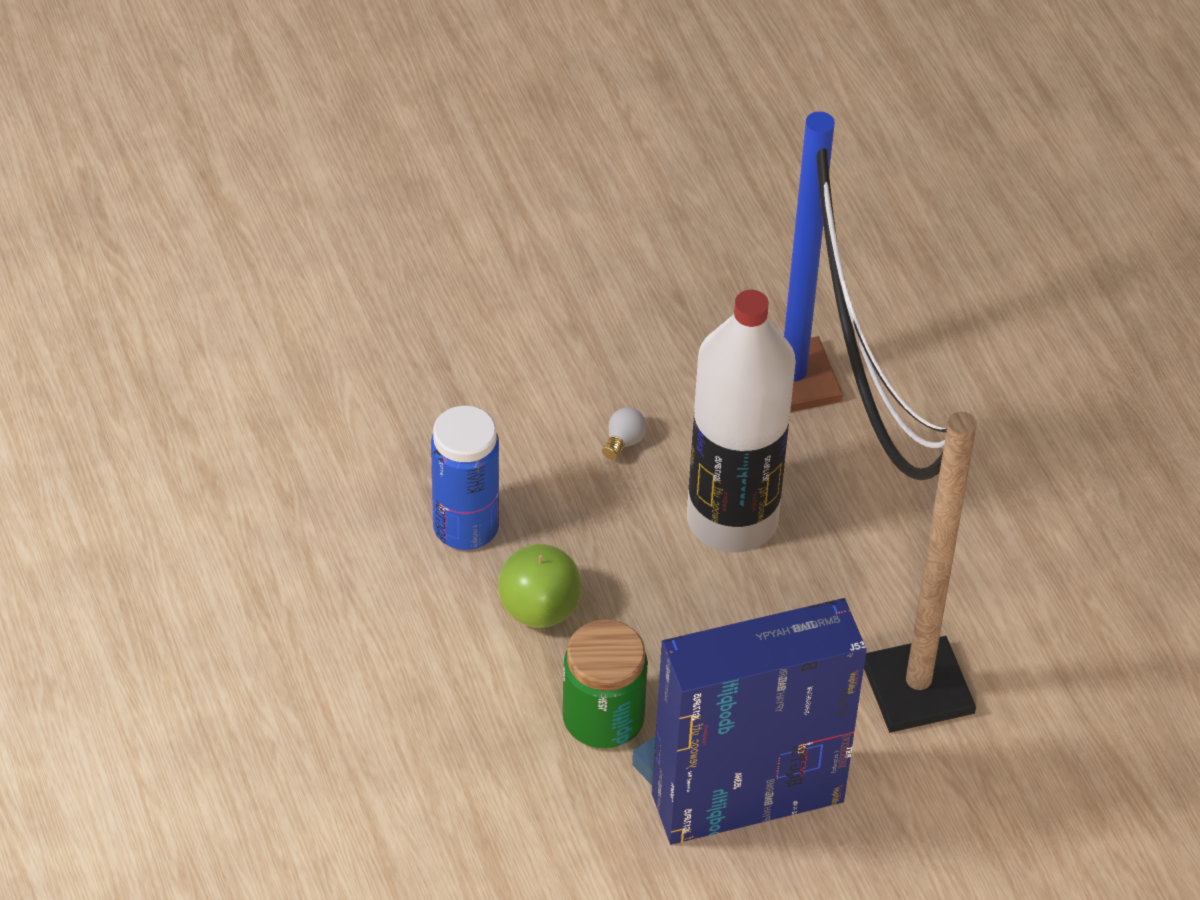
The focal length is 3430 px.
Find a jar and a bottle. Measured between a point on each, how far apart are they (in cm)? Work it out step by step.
Jar: pixel (465, 477), depth ≈ 315.2 cm
Bottle: pixel (740, 429), depth ≈ 310.7 cm
Difference in the image plane ≈ 25.5 cm
Depth difference = 315.2 - 310.7 = 4.5 cm
Straight-line distance = sqrt(difference in the image plane^2 + depth difference^2) = sqrt(25.5^2 + 4.5^2) = 25.9 cm
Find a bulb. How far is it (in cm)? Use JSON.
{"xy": [624, 431], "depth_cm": 330.2}
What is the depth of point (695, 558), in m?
3.25
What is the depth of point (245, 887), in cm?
301.1
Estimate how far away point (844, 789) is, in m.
3.06
